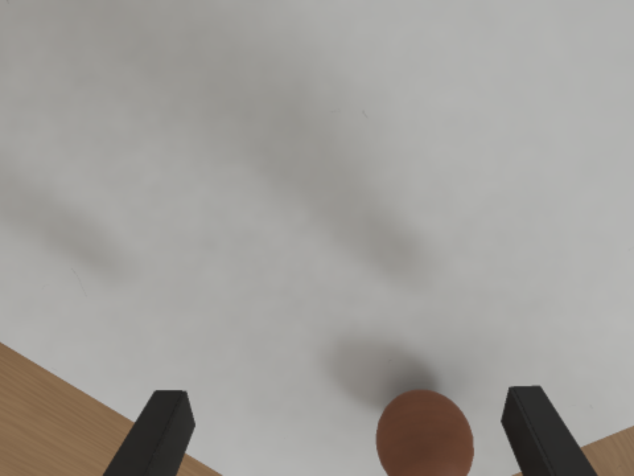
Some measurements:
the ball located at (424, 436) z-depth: 144 millimetres
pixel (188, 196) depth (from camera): 136 millimetres
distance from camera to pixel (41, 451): 215 millimetres
